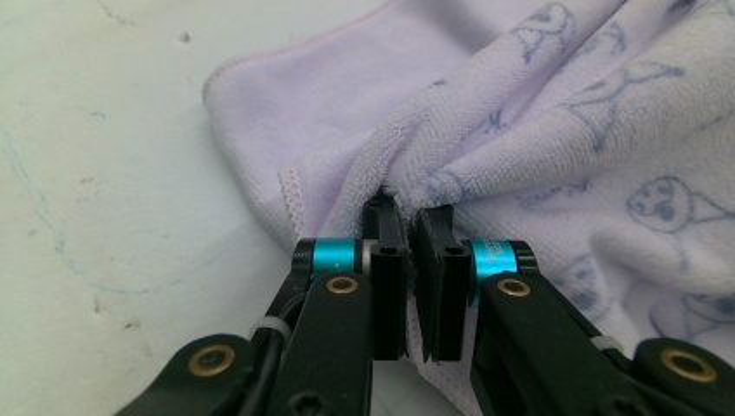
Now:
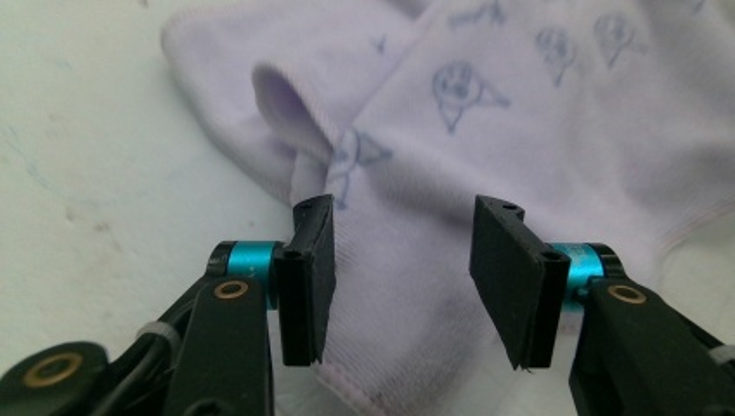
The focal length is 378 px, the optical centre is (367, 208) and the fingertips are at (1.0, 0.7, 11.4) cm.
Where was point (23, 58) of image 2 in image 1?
[57, 105]
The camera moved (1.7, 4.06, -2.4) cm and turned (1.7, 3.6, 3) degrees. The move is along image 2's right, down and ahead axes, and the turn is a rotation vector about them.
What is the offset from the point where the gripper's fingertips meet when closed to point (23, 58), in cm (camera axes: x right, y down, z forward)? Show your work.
In image 1: (57, 105)
Lens distortion: small
With the camera's turn undone = (57, 105) rotated by (-1.7, -3.6, -3) degrees = (13, 129)
Shift in y = 129 − 58 = 71 px
Pixels from centre = 129 − 208 = -79 px
Depth = (focal length × move down − pixels from centre × move ahead) ÷ shift = (378 × 4.06 − (-79) × (-2.4)) ÷ 71 = (1534.68 − 189.6) ÷ 71 = 1345.08 ÷ 71 = 18.9 cm
Right of the camera ≈ -17.4 cm
Down from the camera ≈ -7.6 cm
Offset = (right, down, depth) − fingertips = (-17.4, -7.6, 18.9) − (1.0, 0.7, 11.4) = (-18.4, -8.3, 7.5) cm
Is that point where the fingertips would close? no
